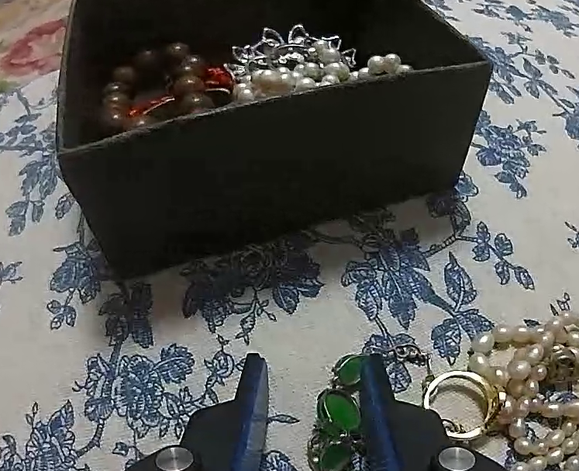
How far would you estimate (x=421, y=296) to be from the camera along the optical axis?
0.145 metres

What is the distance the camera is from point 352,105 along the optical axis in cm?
12.6

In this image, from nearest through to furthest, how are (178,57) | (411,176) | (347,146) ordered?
(347,146) < (411,176) < (178,57)

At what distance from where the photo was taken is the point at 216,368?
0.132 m

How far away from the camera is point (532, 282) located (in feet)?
0.481

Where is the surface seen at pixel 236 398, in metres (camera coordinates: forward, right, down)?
(0.101, -0.012, 0.036)

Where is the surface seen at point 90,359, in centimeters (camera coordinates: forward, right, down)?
(13.4, -6.1, 3.7)

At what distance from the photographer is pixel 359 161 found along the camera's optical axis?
5.68 inches

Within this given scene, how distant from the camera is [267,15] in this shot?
21.7 cm

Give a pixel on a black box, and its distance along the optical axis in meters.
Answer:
(268, 181), 0.138 meters

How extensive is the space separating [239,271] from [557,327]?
10.2 centimetres

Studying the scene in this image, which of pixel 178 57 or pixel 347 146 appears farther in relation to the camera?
pixel 178 57

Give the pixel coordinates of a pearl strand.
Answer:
[315, 76]

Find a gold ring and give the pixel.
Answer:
(458,394)

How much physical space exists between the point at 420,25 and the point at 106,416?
16.8cm

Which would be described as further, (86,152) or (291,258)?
(291,258)

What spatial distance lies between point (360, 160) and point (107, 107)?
0.108 meters

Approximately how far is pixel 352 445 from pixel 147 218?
84mm

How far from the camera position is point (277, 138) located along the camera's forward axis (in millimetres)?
126

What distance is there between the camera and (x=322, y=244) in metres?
0.159
